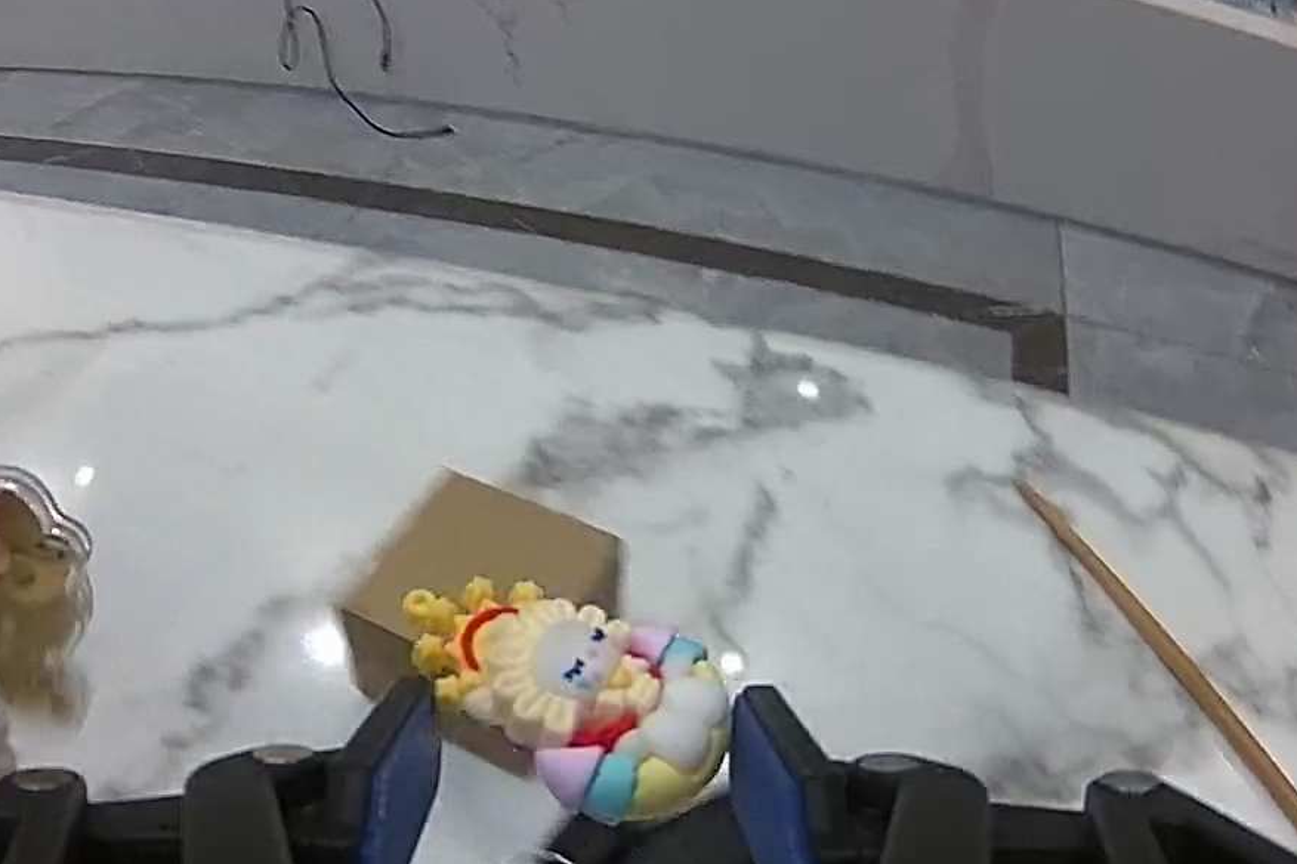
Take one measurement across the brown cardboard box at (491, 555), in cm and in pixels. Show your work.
Real size ≈ 7.1 cm
Endpoints: (339, 611), (583, 523)
Size in the image = √((583 − 339)² + (611 − 523)²) = 259 px
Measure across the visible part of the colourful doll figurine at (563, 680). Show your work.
Real size ≈ 2.3 cm
Endpoints: (535, 765), (588, 606)
Size in the image = √((588 − 535)² + (765 − 606)²) = 168 px
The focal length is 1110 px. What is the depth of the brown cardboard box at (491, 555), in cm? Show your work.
Distance from the camera = focal length × real size / size in the image = 1110 × 7.1 / 259 = 30.4 cm
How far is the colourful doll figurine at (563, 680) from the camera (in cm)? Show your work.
Distance from the camera = focal length × real size / size in the image = 1110 × 2.3 / 168 = 15.2 cm
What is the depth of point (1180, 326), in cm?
110.3
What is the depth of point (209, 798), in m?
0.09
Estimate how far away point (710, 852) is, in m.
0.27
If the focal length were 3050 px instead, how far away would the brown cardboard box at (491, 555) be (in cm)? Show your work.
Distance from the camera = focal length × real size / size in the image = 3050 × 7.1 / 259 = 83.6 cm
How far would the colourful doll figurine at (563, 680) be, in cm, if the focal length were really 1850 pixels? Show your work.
Distance from the camera = focal length × real size / size in the image = 1850 × 2.3 / 168 = 25.3 cm
